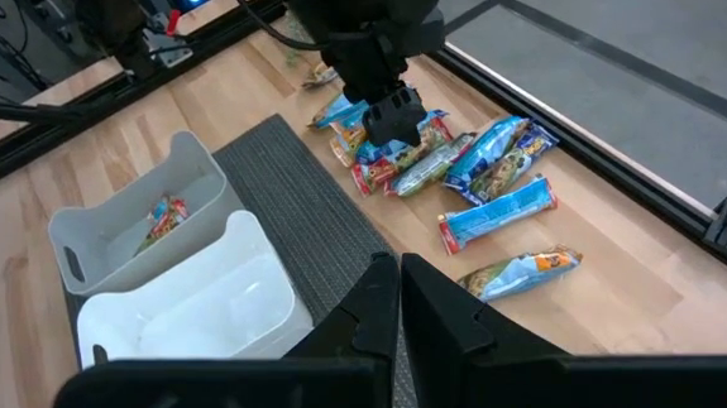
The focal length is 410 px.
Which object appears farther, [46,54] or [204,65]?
[46,54]

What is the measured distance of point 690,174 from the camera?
130.4cm

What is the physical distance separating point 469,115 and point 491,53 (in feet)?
4.718

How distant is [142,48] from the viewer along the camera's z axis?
2.199ft

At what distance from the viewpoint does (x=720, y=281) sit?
0.364 m

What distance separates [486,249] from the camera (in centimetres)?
43.0

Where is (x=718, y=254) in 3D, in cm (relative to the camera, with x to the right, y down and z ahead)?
(32.8, 4.7, 37.3)

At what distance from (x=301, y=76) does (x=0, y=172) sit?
0.515 meters

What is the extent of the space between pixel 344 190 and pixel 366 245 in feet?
0.276

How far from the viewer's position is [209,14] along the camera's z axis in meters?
0.794

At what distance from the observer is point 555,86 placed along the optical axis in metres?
1.620

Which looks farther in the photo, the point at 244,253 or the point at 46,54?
the point at 46,54

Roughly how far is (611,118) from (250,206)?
145.4 centimetres

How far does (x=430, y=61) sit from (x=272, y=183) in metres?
0.292

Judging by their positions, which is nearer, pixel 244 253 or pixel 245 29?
pixel 244 253

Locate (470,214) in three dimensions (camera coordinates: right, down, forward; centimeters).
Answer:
(11.3, 1.1, 43.2)

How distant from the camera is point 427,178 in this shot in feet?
1.562

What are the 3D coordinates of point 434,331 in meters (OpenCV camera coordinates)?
(0.013, 0.023, 0.075)

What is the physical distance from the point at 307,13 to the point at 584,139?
1.086ft

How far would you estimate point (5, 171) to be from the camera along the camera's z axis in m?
0.670

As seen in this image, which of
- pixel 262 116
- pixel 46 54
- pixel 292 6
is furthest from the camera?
pixel 46 54

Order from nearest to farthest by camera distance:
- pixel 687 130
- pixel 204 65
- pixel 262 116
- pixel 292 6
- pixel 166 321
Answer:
1. pixel 292 6
2. pixel 166 321
3. pixel 262 116
4. pixel 204 65
5. pixel 687 130

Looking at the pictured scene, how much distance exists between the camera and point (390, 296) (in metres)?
0.079
